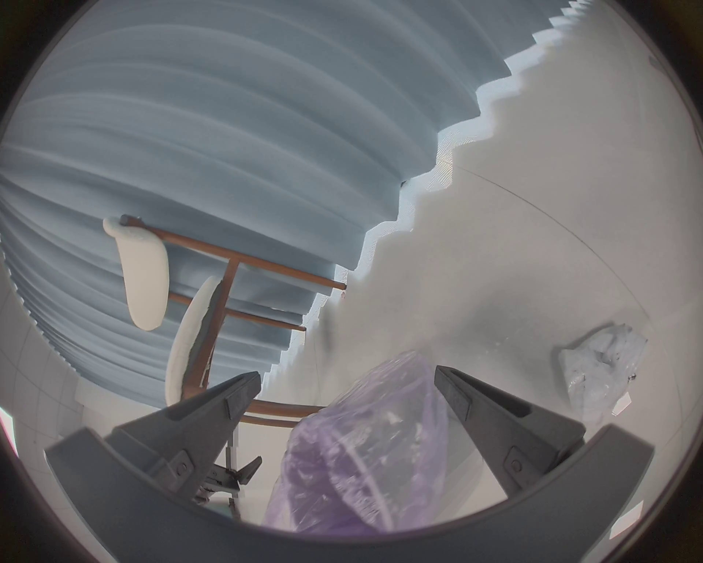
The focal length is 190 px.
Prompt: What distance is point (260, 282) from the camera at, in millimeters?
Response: 698

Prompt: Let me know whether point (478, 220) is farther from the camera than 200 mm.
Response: Yes

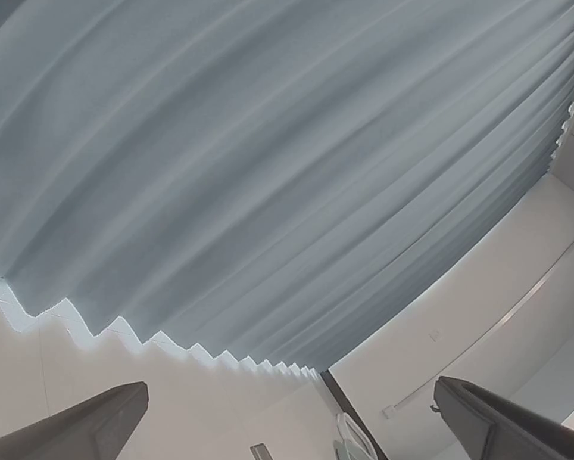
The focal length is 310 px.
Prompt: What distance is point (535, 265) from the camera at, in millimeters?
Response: 2146

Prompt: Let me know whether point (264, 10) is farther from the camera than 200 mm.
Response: Yes

